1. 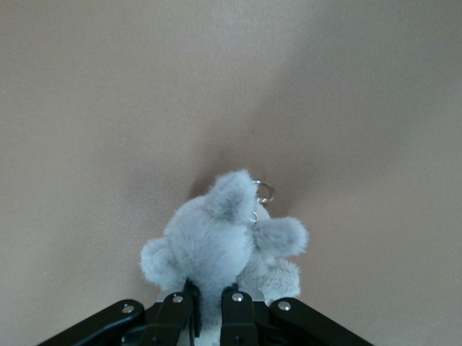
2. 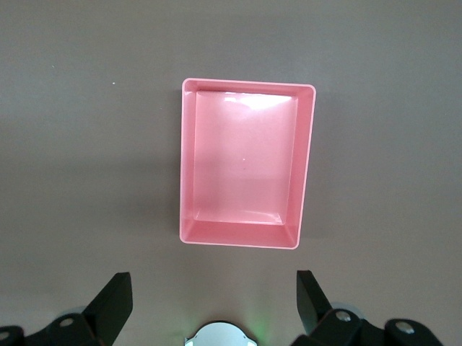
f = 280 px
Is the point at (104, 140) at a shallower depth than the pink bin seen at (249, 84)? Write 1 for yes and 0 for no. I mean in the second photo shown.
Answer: 0
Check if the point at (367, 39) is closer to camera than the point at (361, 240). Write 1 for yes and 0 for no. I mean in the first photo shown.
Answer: 1
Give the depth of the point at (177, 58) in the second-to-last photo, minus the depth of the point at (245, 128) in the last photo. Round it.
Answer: -44 cm.
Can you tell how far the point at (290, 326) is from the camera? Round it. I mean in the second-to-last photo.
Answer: About 10 cm.
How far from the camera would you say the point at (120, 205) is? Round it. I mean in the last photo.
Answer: About 65 cm.
